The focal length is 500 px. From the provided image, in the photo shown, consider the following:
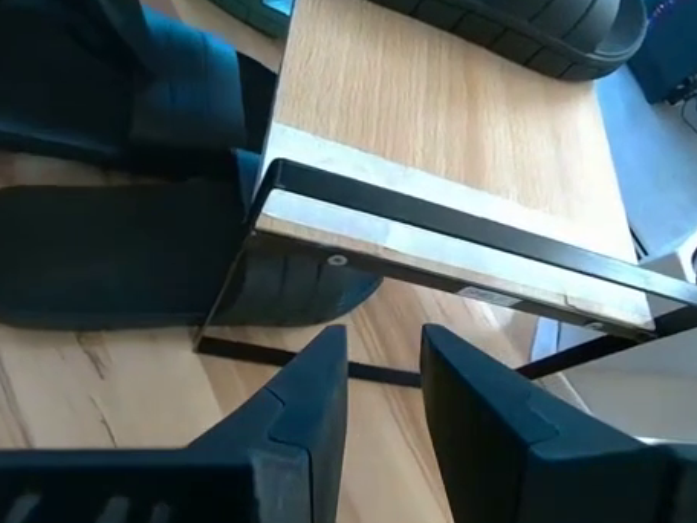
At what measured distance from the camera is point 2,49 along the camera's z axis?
10.10 inches

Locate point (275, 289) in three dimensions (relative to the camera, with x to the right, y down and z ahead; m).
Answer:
(-0.042, 0.016, 0.286)

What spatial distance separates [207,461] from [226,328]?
28.3 cm

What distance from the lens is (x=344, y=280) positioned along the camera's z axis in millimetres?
316

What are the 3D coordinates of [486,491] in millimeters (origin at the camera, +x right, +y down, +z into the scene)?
(20, 33, 71)

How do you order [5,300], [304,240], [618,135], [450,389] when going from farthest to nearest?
[618,135], [5,300], [304,240], [450,389]

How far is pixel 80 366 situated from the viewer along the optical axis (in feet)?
0.878

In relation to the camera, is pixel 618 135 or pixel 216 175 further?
pixel 618 135

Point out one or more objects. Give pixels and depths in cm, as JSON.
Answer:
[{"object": "shelf plank", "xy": [457, 153], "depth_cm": 25.6}]

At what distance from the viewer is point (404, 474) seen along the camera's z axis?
12.40 inches

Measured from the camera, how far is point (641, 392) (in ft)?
1.050

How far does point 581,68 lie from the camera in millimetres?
305

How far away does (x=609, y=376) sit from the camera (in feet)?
1.105

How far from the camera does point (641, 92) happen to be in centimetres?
249.2

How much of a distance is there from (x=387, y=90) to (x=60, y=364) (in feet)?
0.744

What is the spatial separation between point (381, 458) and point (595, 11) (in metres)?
0.291

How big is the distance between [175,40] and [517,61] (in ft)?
0.673

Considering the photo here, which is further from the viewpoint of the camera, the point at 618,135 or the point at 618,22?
the point at 618,135
